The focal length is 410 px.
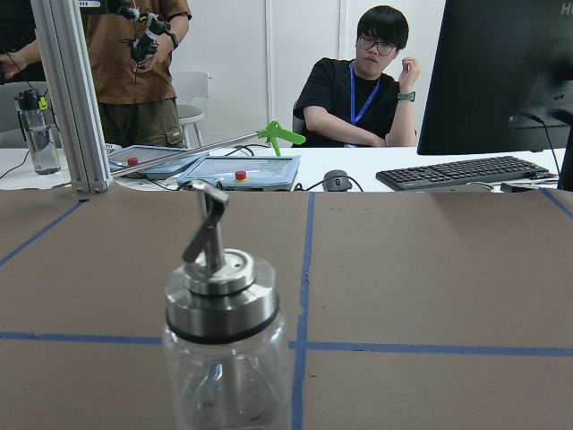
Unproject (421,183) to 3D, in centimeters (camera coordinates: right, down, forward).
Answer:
(32.8, -7.5, 101.8)

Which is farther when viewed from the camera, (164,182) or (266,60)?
(266,60)

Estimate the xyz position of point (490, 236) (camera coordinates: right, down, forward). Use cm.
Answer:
(28.2, 3.2, 57.6)

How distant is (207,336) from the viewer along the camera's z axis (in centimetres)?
17.7

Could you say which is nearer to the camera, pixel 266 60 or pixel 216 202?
pixel 216 202

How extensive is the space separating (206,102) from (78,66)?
1.849 metres

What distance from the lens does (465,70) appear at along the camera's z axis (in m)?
0.746

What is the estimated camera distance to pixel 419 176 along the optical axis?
105.9 centimetres

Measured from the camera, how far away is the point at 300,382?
13.62 inches

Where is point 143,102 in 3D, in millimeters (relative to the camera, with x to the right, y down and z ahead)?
(-597, -460, 1717)

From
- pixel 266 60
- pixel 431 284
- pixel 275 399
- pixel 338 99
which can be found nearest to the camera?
pixel 275 399

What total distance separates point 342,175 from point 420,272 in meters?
0.572

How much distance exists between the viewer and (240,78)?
251.1cm

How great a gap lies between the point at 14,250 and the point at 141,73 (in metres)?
1.290

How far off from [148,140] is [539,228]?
1.561m

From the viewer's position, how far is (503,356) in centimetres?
36.9

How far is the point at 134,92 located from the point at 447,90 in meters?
1.330

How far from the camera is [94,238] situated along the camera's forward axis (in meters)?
0.593

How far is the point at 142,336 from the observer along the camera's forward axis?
0.401m

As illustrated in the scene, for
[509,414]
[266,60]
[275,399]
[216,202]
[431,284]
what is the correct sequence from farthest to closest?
[266,60] > [431,284] > [509,414] > [275,399] > [216,202]

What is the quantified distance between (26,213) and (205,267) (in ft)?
2.074

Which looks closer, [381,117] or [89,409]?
[89,409]

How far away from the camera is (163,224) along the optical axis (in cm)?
63.3
